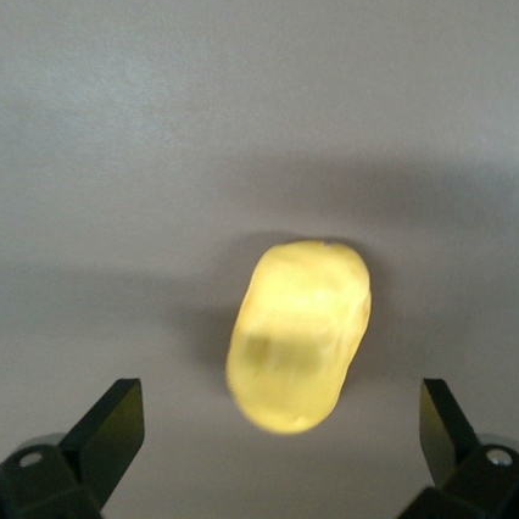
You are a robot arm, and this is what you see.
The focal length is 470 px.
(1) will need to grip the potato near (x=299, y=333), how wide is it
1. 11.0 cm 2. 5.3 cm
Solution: 2
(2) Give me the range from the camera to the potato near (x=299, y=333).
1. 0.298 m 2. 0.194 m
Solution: 2
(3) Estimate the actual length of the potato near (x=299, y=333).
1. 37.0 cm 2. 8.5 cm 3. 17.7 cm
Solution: 2
